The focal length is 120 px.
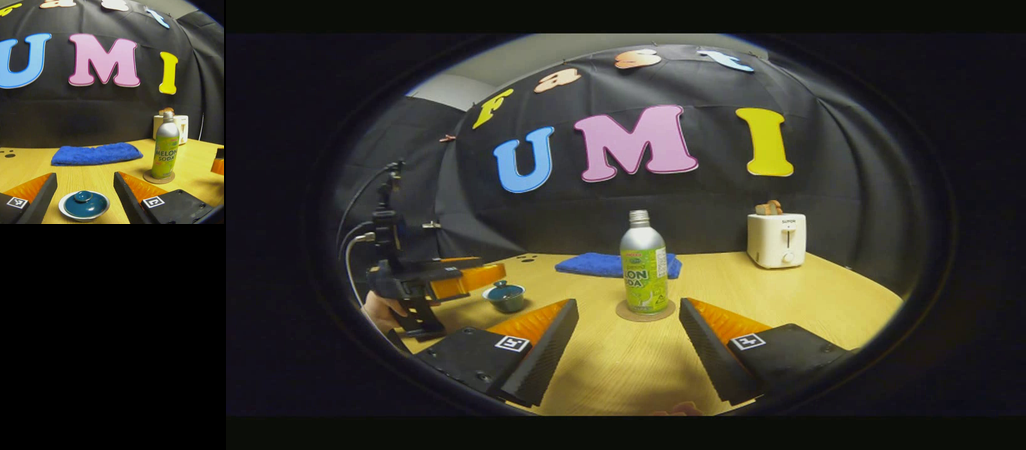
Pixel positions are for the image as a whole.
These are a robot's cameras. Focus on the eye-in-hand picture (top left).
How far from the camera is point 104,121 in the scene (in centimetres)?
58.6

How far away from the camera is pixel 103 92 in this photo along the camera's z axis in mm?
564

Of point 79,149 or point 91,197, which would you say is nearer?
point 91,197

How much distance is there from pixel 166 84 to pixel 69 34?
64.0 centimetres

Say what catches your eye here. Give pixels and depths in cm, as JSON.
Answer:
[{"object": "teacup", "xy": [84, 206], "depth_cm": 10.1}]

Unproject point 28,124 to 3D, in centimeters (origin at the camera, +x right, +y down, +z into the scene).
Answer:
(-38.5, 6.4, 44.9)

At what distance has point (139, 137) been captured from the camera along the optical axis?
0.684 meters

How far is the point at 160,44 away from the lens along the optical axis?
2.192ft

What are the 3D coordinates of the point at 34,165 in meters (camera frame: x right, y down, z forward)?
(-0.274, 0.226, 0.324)

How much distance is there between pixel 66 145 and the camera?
0.539 meters

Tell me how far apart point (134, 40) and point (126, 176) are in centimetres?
76.2

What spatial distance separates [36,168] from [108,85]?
1.668ft

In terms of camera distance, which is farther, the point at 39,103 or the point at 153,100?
the point at 153,100

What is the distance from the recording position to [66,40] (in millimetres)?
456

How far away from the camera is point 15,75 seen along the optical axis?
0.379 meters

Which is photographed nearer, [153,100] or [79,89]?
[79,89]

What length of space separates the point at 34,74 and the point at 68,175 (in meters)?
0.483

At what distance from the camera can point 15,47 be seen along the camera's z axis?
34.9 centimetres
